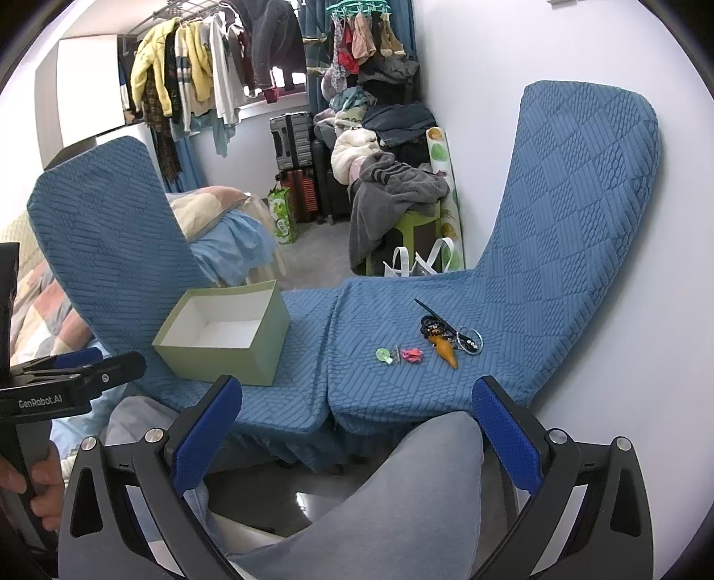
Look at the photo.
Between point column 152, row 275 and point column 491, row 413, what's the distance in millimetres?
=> approximately 632 mm
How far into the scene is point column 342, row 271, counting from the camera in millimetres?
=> approximately 1481 mm
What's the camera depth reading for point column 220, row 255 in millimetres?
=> approximately 744 mm
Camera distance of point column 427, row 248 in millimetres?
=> approximately 1087 mm
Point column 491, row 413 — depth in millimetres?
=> approximately 91 mm
